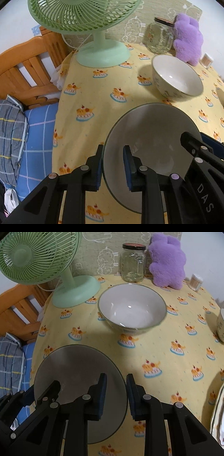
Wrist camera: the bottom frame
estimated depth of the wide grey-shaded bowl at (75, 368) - 14 cm
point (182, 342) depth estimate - 21 cm
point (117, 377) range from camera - 11 cm
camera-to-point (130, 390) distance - 9 cm
